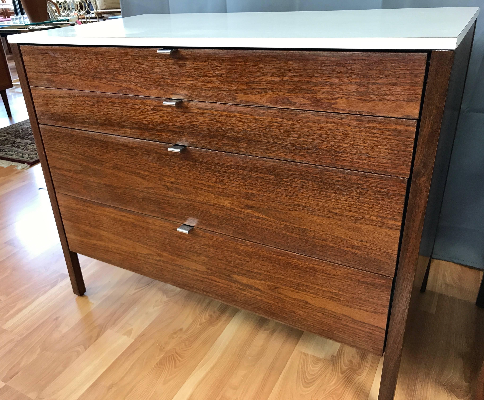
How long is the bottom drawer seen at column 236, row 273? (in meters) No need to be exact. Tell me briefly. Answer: Roughly 0.8 m at its longest.
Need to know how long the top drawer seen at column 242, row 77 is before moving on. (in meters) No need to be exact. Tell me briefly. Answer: Approximately 0.8 m.
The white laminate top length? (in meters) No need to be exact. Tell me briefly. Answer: Best guess, 0.9 m.
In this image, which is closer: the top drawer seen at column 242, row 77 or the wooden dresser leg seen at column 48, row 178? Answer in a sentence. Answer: Pretty sure it's the top drawer.
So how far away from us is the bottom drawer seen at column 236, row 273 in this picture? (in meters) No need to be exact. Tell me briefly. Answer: About 1.5 m.
